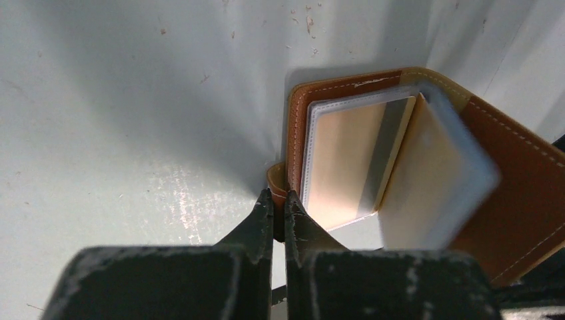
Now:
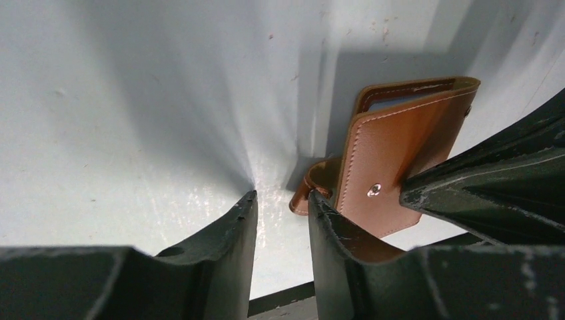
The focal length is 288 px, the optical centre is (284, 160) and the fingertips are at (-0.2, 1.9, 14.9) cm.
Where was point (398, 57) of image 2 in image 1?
[330, 50]
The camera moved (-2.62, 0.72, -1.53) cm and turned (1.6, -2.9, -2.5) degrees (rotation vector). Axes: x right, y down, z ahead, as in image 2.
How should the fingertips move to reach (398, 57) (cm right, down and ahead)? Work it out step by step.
In image 1: (330, 50)
Lens distortion: small
Without the rotation = (330, 50) rotated by (-1.6, 2.9, 2.5) degrees = (349, 61)
Shift in x = 349 - 398 = -49 px
Pixels from centre = 349 - 284 = 65 px
Depth = (focal length * move right - pixels from centre * move ahead) / shift = (288 * (-2.62) - 65 * (-1.53)) / (-49) = (-754.56 - (-99.45)) / (-49) = -655.11 / (-49) = 13.4 cm
Right of the camera = (x - centre x) * depth / focal length = (398 - 284) * 13.4 / 288 = 5.3 cm
Down from the camera = (y - centre y) * depth / focal length = (57 - 160) * 13.4 / 288 = -4.8 cm
Offset = (right, down, depth) - fingertips = (5.3, -4.8, 13.4) - (-0.2, 1.9, 14.9) = (5.5, -6.7, -1.5) cm
Between the fingers? no
